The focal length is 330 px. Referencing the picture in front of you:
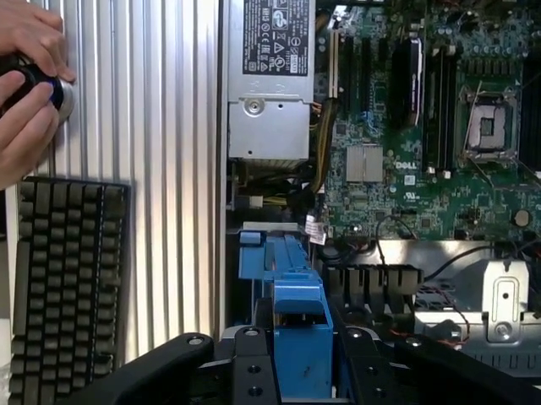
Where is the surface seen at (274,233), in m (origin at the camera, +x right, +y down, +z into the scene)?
(0.004, 0.022, 0.275)

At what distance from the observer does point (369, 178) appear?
40.3 centimetres

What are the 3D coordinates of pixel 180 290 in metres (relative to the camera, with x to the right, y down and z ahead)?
(-0.118, 0.112, 0.439)

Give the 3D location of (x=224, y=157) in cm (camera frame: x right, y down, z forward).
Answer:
(-3.5, -3.8, 25.7)

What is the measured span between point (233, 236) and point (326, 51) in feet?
0.86

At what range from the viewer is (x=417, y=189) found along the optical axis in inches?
16.29

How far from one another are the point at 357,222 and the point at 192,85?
27.2 centimetres

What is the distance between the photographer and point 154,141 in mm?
426

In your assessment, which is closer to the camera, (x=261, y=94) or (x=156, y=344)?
(x=261, y=94)

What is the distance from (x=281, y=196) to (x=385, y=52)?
22.8 centimetres

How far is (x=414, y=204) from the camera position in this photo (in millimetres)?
415

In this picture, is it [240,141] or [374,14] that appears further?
[374,14]

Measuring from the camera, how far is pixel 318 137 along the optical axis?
32.9cm

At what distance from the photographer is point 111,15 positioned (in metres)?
0.41

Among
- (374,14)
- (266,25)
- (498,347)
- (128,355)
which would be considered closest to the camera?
(266,25)

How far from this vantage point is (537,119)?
410 mm

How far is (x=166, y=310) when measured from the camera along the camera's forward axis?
0.44 m

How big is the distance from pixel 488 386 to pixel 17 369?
50.7 centimetres

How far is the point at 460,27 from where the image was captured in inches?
15.93

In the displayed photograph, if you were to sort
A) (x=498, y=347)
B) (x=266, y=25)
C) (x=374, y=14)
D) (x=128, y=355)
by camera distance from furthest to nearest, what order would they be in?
(x=128, y=355) → (x=374, y=14) → (x=498, y=347) → (x=266, y=25)

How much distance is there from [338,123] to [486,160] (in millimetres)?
186

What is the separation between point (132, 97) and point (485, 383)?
450 mm

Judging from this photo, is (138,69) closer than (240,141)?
No
